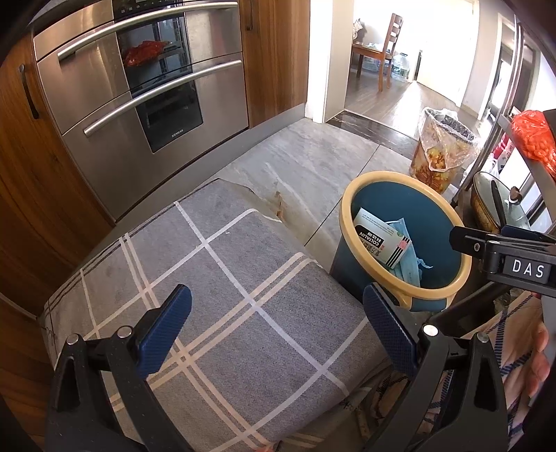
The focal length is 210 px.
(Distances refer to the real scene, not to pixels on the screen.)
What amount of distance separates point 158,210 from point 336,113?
1054 mm

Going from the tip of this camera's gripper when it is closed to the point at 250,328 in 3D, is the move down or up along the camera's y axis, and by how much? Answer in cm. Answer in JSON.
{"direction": "down", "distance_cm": 8.8}

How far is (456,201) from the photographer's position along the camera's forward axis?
1.999ft

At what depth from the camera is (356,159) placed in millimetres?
809

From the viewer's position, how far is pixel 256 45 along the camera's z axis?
20.95 inches

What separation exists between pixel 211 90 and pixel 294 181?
1.359 feet

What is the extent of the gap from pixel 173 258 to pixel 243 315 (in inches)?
5.52

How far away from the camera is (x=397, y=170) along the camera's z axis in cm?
77.5

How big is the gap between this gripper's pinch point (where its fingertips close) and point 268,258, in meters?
0.167

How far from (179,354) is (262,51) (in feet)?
2.850

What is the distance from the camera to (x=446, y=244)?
0.309 meters

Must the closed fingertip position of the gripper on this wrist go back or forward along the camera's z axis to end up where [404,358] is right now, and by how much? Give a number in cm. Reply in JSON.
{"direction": "back", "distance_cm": 7.1}

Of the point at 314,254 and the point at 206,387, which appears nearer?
the point at 206,387

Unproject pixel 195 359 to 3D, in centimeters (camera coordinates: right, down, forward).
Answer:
(-9.8, 16.2, 21.5)

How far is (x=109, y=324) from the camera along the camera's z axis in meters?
0.230

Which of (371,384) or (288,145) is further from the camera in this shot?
(288,145)

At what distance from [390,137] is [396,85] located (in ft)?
5.479

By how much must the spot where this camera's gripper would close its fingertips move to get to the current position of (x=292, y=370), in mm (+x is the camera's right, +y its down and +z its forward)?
(21, 129, 77)

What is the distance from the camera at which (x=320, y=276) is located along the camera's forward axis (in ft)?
0.910

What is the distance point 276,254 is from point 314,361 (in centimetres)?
15.4

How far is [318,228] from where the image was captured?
60.7 cm

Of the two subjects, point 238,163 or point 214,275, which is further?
point 238,163

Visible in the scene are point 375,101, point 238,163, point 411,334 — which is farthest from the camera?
point 375,101

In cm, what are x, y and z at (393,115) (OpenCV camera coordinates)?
(82.5, -78.4, 116.5)

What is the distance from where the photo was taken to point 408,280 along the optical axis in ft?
1.130

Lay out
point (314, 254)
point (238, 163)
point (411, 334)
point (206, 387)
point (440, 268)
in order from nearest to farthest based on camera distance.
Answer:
1. point (411, 334)
2. point (206, 387)
3. point (440, 268)
4. point (314, 254)
5. point (238, 163)

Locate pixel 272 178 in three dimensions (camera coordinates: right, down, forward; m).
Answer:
(-0.008, -0.174, 0.738)
